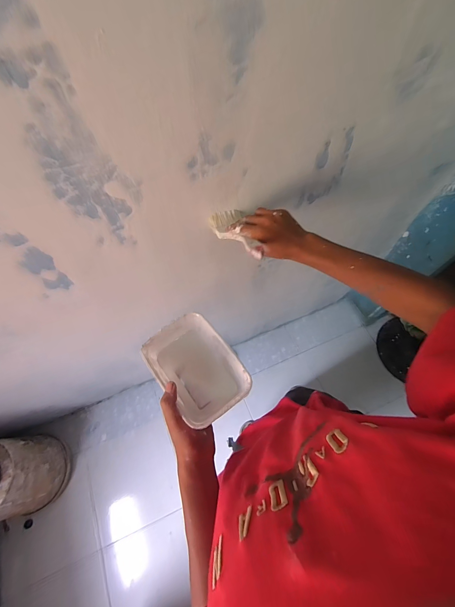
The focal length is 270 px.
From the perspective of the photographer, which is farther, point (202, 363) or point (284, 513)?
point (202, 363)

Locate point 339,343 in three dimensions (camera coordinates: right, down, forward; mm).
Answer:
(598, 211, 1455)

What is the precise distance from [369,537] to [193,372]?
33.2 cm

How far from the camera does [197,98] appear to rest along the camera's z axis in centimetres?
35.7

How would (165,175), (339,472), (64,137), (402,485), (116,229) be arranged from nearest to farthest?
(402,485)
(339,472)
(64,137)
(165,175)
(116,229)

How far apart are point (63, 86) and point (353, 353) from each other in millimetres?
1497

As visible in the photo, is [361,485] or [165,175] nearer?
[361,485]

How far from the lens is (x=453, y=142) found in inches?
31.31

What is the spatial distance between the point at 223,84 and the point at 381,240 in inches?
37.71

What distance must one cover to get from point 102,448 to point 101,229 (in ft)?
3.921

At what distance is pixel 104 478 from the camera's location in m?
1.268

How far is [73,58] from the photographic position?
0.921 feet

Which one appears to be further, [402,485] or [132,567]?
[132,567]

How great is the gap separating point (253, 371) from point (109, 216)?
3.806 ft

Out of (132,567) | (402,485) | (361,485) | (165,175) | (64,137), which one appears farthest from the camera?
(132,567)

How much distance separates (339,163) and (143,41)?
1.440 feet

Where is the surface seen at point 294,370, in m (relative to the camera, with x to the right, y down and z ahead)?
(0.365, 0.360, 1.487)

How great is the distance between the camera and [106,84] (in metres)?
0.309

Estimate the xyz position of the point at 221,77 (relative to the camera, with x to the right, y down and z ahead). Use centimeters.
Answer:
(-0.7, -29.2, 34.6)

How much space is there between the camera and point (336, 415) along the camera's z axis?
12.82 inches

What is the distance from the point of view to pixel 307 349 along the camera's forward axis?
150.1cm

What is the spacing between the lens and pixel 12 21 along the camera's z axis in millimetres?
246

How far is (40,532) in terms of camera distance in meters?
1.187
